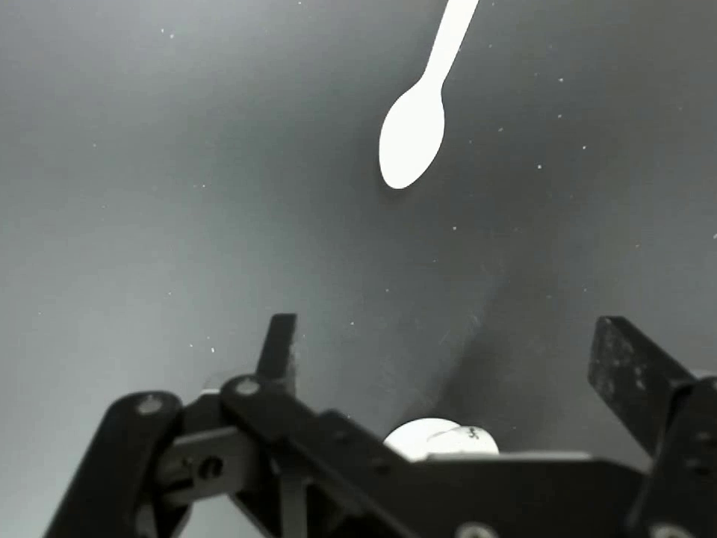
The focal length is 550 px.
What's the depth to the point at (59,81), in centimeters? Approximately 27.1 cm.
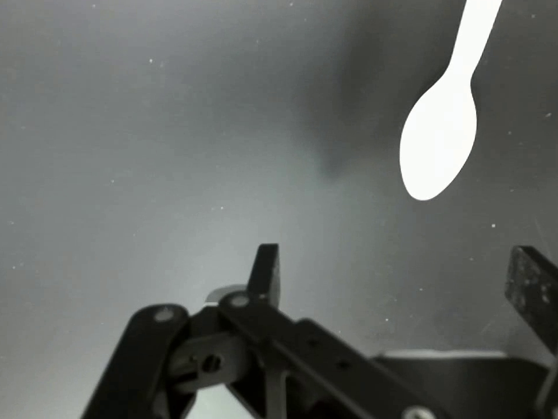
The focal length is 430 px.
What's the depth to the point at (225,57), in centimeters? Approximately 19.3 cm.
